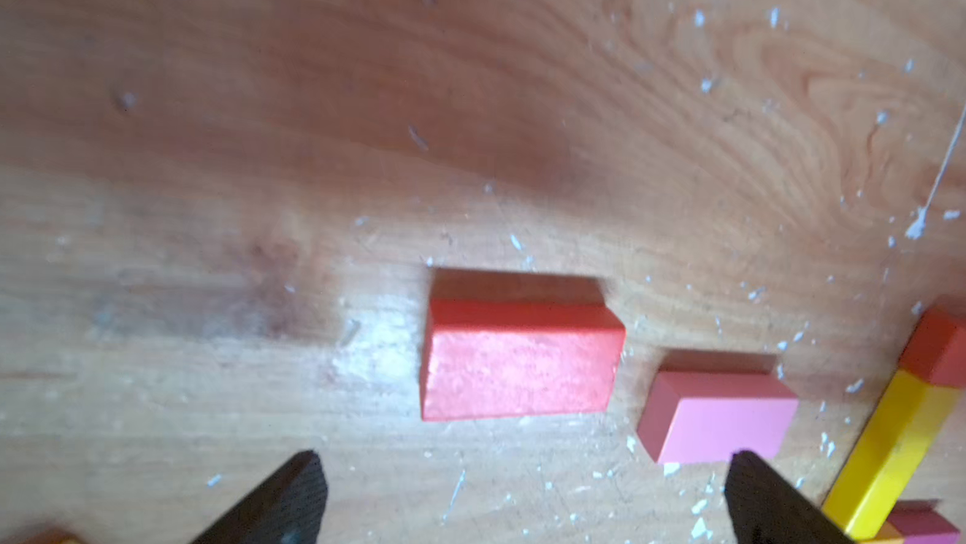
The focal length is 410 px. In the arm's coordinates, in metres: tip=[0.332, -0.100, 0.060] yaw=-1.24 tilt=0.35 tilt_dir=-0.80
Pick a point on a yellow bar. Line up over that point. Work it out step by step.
Yellow bar: pixel (915, 407)
Going straight down, the gripper lands at: (493, 392)
Gap right in the picture ≈ 0.206 m
Gap up in the picture ≈ -0.056 m
Picture right, in the arm's axes = (cos(yaw), sin(yaw)) = (cos(-1.24), sin(-1.24)) = (0.325, -0.946)
Picture up, in the arm's axes = (-sin(yaw), cos(yaw)) = (0.946, 0.325)
Move = gap right * picture right + gap up * picture up = 0.206 * (0.325, -0.946) + (-0.056) * (0.946, 0.325) = (0.014, -0.213) m
Goal = tip + move = (0.332, -0.100) + (0.014, -0.213) = (0.346, -0.313) m
Length of the move = sqrt(0.014^2 + (-0.213)^2) = 0.213 m
Lined up before moving (within 0.02 m)? 0.213 >= 0.02, so no
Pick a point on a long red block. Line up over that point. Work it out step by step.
Long red block: pixel (514, 358)
Going straight down, the gripper lands at: (493, 392)
Gap right in the picture ≈ 0.007 m
Gap up in the picture ≈ 0.009 m
Picture right, in the arm's axes = (cos(yaw), sin(yaw)) = (cos(-1.24), sin(-1.24)) = (0.325, -0.946)
Picture up, in the arm's axes = (-sin(yaw), cos(yaw)) = (0.946, 0.325)
Move = gap right * picture right + gap up * picture up = 0.007 * (0.325, -0.946) + 0.009 * (0.946, 0.325) = (0.011, -0.004) m
Goal = tip + move = (0.332, -0.100) + (0.011, -0.004) = (0.343, -0.104) m
Length of the move = sqrt(0.011^2 + (-0.004)^2) = 0.012 m
Lined up before moving (within 0.02 m)? 0.012 < 0.02, so yes
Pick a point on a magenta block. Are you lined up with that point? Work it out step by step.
Magenta block: pixel (710, 414)
Going straight down, the gripper lands at: (493, 392)
Gap right in the picture ≈ 0.081 m
Gap up in the picture ≈ -0.027 m
Picture right, in the arm's axes = (cos(yaw), sin(yaw)) = (cos(-1.24), sin(-1.24)) = (0.325, -0.946)
Picture up, in the arm's axes = (-sin(yaw), cos(yaw)) = (0.946, 0.325)
Move = gap right * picture right + gap up * picture up = 0.081 * (0.325, -0.946) + (-0.027) * (0.946, 0.325) = (0.001, -0.085) m
Goal = tip + move = (0.332, -0.100) + (0.001, -0.085) = (0.333, -0.185) m
Length of the move = sqrt(0.001^2 + (-0.085)^2) = 0.085 m
Lined up (within 0.02 m)? 0.085 >= 0.02, so no
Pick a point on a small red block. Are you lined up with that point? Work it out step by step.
Small red block: pixel (955, 353)
Going straight down, the gripper lands at: (493, 392)
Gap right in the picture ≈ 0.219 m
Gap up in the picture ≈ -0.030 m (measured in the arm's xy plane; from this camera angle, the point appears above the landing spot)
Picture right, in the arm's axes = (cos(yaw), sin(yaw)) = (cos(-1.24), sin(-1.24)) = (0.325, -0.946)
Picture up, in the arm's axes = (-sin(yaw), cos(yaw)) = (0.946, 0.325)
Move = gap right * picture right + gap up * picture up = 0.219 * (0.325, -0.946) + (-0.030) * (0.946, 0.325) = (0.043, -0.217) m
Goal = tip + move = (0.332, -0.100) + (0.043, -0.217) = (0.375, -0.317) m
Length of the move = sqrt(0.043^2 + (-0.217)^2) = 0.221 m
Lined up (within 0.02 m)? 0.221 >= 0.02, so no
